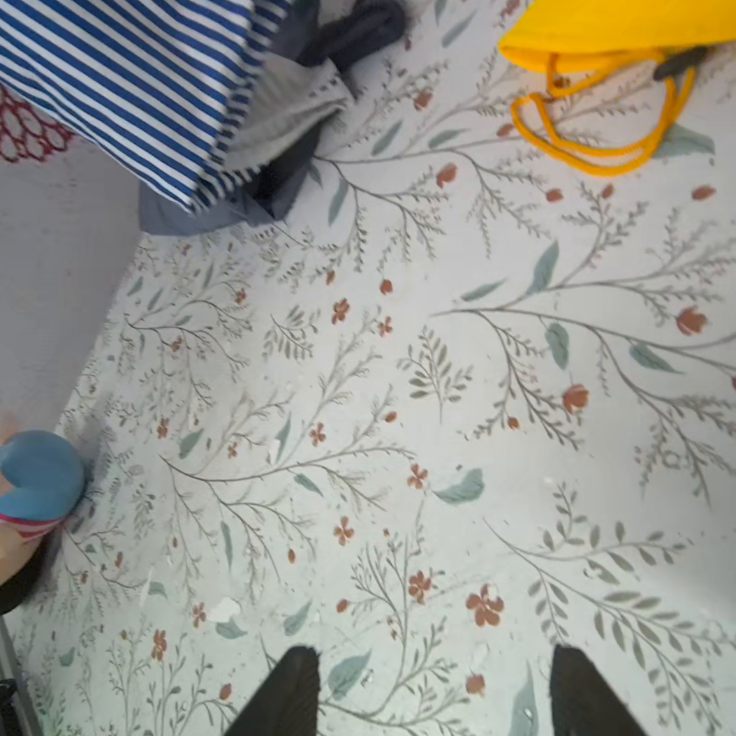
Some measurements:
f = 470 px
[INFO] the striped cloth at pixel (139, 70) left/right from fingers (centimetres; positive means right): -16.4
[INFO] wrist-cam vertical offset from the tool axis to the striped cloth at pixel (139, 70) (centimetres; count up as positive): 12.9
